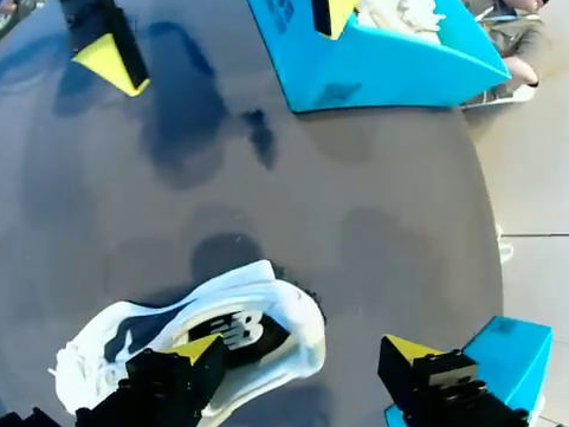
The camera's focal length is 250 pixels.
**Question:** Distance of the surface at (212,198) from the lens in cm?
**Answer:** 23.5 cm

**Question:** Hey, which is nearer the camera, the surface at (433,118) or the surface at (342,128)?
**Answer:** the surface at (342,128)

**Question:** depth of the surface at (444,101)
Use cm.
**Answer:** 30.6 cm

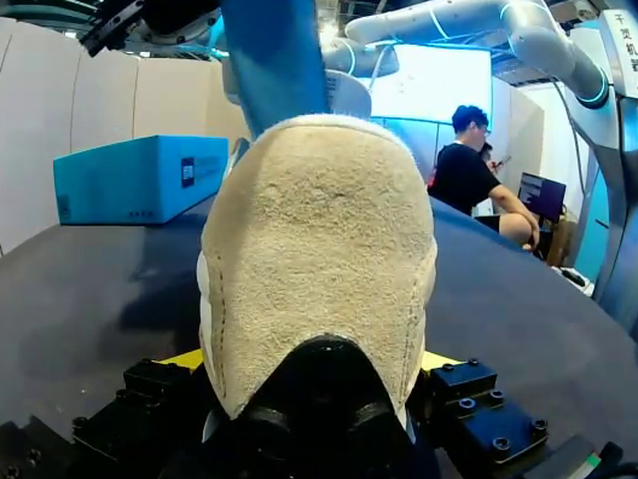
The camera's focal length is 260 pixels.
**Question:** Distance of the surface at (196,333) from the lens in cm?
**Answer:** 15.0 cm

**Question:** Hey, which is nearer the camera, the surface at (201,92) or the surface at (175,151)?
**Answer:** the surface at (175,151)

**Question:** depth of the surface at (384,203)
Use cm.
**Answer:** 7.0 cm

